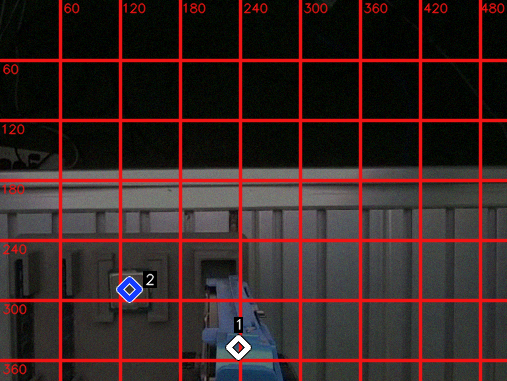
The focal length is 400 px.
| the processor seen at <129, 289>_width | 0.037 meters |
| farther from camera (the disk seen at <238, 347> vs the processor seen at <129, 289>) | The processor |
